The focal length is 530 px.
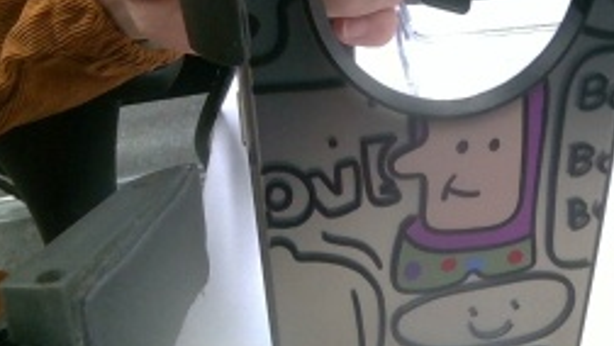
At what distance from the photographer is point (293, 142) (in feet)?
0.312

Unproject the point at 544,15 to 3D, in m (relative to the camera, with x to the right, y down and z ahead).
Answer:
(0.165, -0.109, 0.344)

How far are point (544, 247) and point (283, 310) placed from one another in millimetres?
60

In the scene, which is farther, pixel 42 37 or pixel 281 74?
pixel 42 37

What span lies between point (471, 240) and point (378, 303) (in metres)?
0.029

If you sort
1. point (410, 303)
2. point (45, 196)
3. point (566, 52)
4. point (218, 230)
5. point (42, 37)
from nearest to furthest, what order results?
point (566, 52)
point (410, 303)
point (42, 37)
point (218, 230)
point (45, 196)

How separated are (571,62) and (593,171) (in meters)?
0.026

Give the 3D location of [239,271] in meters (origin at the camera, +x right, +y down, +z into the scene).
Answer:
(-0.031, 0.047, 0.264)

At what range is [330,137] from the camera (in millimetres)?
95

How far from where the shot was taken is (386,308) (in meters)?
0.125

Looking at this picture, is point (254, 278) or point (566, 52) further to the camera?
point (254, 278)

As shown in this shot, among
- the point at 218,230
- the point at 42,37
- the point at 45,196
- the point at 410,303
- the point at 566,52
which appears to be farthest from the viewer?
the point at 45,196

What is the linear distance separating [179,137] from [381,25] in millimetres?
1925

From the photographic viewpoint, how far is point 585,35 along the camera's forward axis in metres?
0.088

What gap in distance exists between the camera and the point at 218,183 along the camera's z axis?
12.60 inches

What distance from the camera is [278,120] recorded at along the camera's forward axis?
0.307 feet

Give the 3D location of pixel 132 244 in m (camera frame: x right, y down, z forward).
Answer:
(-0.022, 0.009, 0.072)

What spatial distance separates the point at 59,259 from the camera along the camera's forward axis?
68 millimetres

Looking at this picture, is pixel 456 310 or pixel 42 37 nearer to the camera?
pixel 456 310

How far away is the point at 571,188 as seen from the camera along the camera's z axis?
10.3 cm

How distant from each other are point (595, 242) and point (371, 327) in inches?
2.20

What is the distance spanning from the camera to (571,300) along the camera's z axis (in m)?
0.126

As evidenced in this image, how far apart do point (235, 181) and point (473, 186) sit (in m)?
0.230
